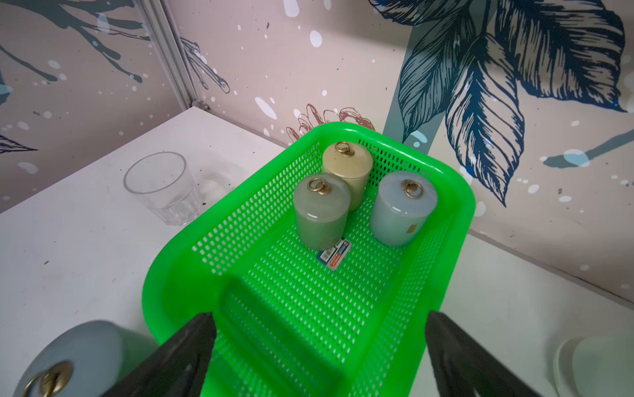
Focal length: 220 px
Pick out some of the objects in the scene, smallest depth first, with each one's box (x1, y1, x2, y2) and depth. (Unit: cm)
green plastic basket: [142, 122, 475, 397]; 28.6 cm
pastel lidded canister: [293, 173, 350, 250]; 29.2 cm
pastel lidded canister: [370, 171, 438, 247]; 29.8 cm
pastel lidded canister: [323, 141, 373, 210]; 33.8 cm
clear plastic cup: [123, 152, 202, 225]; 37.4 cm

